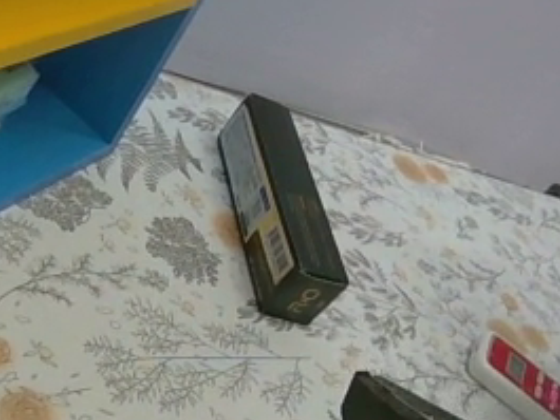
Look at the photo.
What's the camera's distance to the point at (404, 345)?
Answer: The camera sees the point at (404, 345) at a depth of 25 inches.
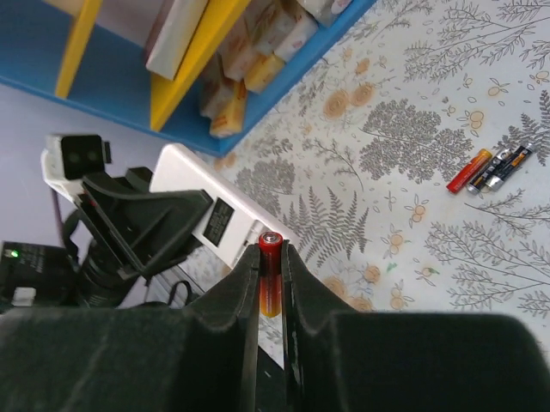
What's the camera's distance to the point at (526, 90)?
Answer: The camera sees the point at (526, 90) at a depth of 11 inches.
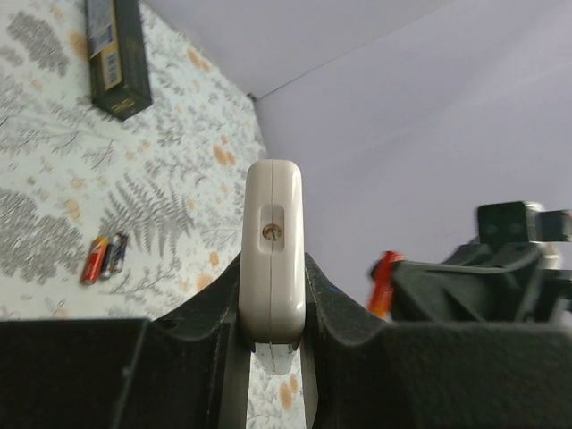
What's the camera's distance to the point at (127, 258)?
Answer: The camera sees the point at (127, 258) at a depth of 13 inches.
